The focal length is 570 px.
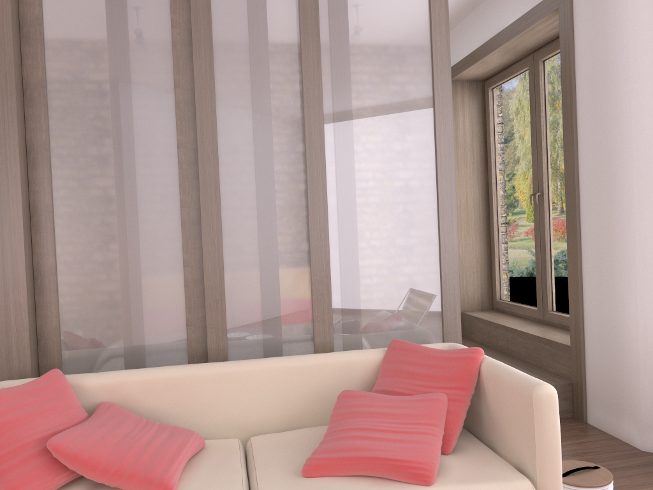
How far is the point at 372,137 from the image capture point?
9.64 feet

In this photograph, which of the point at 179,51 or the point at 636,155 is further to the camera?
the point at 636,155

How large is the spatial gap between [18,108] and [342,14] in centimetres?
163

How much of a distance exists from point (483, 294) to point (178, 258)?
12.0 feet

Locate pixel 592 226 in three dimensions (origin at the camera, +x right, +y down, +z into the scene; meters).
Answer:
(1.68, -0.12, 3.57)

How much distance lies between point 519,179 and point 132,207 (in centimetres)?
352

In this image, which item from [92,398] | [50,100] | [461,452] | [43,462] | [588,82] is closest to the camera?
[43,462]

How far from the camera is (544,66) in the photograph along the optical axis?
4592 millimetres

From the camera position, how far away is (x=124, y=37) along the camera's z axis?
9.17ft

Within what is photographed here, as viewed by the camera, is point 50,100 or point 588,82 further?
point 588,82

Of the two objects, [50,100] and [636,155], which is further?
[636,155]

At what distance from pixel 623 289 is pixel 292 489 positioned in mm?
2373

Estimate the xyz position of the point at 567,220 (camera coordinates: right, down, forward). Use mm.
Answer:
(1616, -164, 3787)

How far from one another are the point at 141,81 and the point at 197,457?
1.79 metres

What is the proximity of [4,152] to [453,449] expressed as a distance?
2367mm

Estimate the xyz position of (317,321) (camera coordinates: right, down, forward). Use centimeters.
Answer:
(-4, 39, 289)

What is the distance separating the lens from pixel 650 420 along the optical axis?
321 cm

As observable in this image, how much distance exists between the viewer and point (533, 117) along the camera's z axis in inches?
187

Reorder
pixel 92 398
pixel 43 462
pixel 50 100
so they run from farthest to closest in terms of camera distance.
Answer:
pixel 50 100
pixel 92 398
pixel 43 462

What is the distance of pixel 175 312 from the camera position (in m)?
2.86

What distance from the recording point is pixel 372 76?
293 centimetres

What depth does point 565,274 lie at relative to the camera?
4437mm

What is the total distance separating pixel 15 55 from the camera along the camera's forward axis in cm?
262
